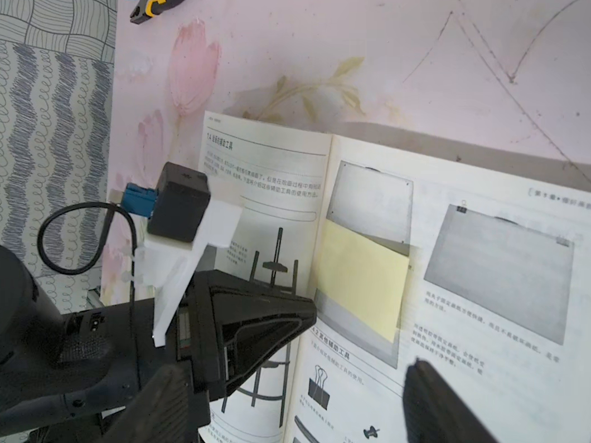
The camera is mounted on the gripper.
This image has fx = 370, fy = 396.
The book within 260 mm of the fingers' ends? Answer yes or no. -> yes
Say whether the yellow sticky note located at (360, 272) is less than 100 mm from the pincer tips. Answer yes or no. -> no
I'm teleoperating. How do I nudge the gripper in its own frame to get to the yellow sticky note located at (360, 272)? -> 47 mm right, 88 mm down, 141 mm forward
